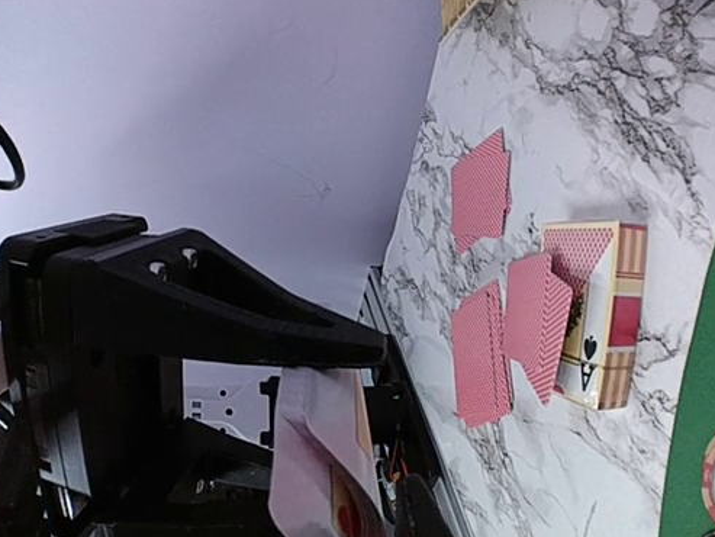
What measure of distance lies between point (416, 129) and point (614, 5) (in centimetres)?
35.3

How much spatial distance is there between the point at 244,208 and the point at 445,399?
32.9 cm

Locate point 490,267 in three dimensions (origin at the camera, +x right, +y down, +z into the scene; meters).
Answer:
(0.100, 0.000, 0.365)

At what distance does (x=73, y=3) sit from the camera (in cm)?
40.8

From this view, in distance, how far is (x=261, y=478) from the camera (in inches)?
6.22

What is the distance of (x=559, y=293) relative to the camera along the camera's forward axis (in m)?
0.235

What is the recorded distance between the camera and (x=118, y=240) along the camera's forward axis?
0.449 feet

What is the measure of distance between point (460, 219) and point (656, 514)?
28.5cm

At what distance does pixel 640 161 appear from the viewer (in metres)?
0.218

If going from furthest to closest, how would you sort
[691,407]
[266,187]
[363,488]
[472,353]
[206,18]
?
[266,187], [206,18], [472,353], [691,407], [363,488]

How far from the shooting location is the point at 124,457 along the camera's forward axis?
0.136 m

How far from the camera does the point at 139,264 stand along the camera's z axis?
0.117 metres

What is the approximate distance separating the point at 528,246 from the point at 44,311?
28.4cm

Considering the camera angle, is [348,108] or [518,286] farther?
[348,108]

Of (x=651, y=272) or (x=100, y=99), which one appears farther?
(x=100, y=99)

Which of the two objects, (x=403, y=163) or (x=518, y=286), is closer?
(x=518, y=286)

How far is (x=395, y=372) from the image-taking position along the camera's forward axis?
1.734 feet

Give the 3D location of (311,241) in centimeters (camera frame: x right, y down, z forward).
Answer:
(-5.9, -3.4, 63.7)

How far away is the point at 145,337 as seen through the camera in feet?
0.361

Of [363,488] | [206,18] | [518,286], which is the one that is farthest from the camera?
[206,18]

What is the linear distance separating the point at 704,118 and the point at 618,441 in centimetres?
16.0

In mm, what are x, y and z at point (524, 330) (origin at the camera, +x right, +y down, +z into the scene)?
(98, 37, 283)

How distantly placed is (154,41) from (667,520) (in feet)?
1.860
